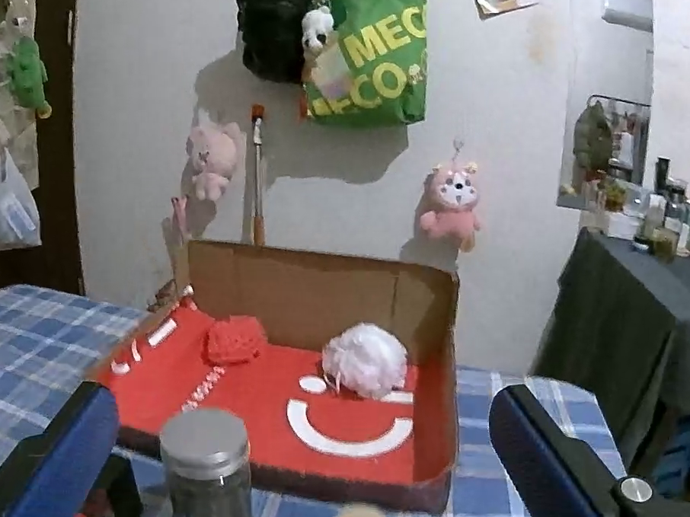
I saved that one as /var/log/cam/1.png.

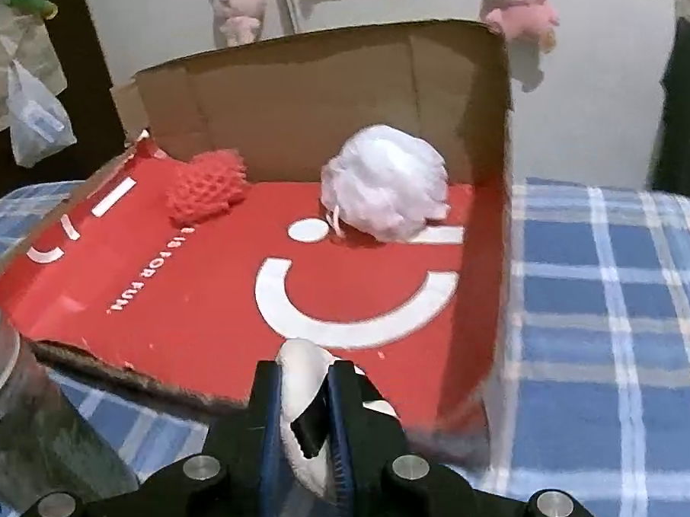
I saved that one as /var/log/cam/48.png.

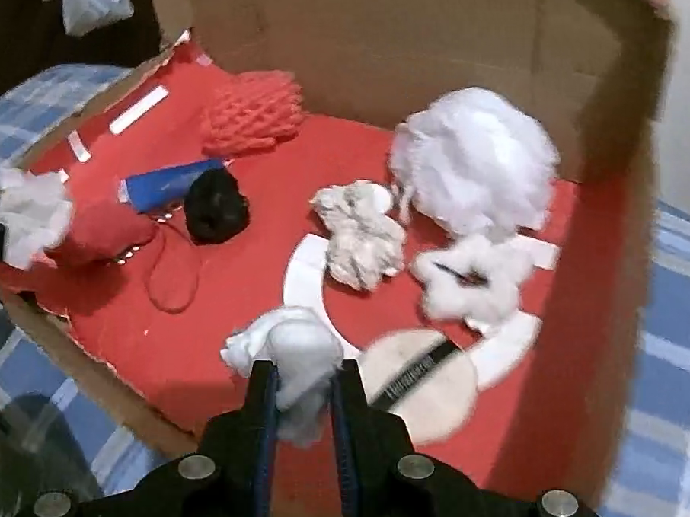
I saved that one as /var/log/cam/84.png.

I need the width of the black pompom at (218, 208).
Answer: The width across the black pompom at (218, 208) works out to 37 millimeters.
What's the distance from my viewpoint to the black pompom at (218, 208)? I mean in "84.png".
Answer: The photo places the black pompom at (218, 208) at a depth of 268 millimeters.
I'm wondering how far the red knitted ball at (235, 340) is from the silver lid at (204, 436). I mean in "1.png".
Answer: The distance from the silver lid at (204, 436) to the red knitted ball at (235, 340) is 299 millimeters.
